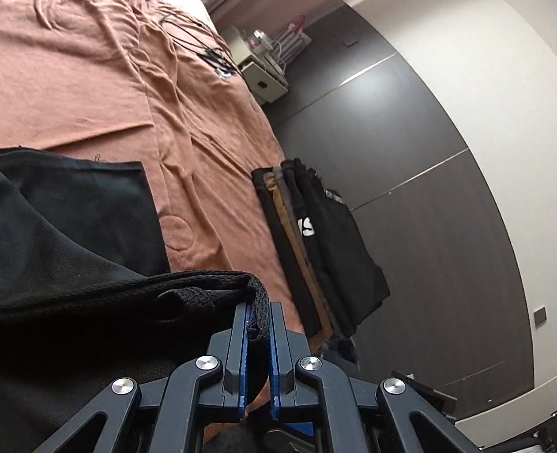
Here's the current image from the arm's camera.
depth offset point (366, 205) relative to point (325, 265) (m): 0.976
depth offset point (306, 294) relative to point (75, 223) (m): 0.275
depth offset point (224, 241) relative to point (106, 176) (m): 0.131
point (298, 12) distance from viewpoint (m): 1.398
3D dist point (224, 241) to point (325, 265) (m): 0.189
